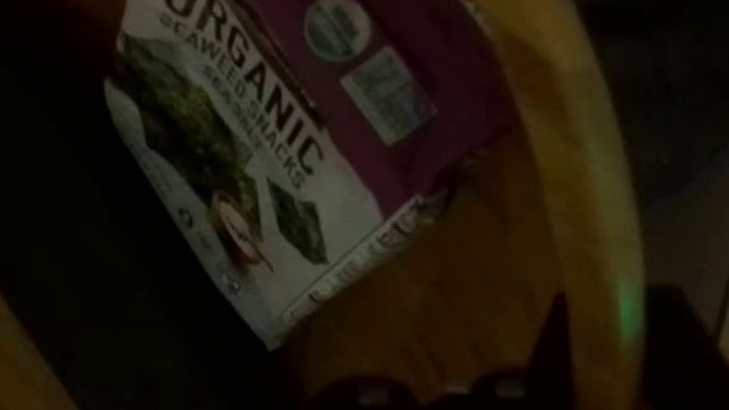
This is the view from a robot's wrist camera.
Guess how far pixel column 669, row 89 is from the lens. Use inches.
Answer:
25.6 in
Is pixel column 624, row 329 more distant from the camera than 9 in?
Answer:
no
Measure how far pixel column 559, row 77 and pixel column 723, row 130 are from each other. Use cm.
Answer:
61.5 cm
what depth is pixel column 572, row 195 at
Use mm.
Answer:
121 mm
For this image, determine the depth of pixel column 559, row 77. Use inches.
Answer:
4.6 in
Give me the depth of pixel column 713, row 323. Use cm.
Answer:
71.6 cm
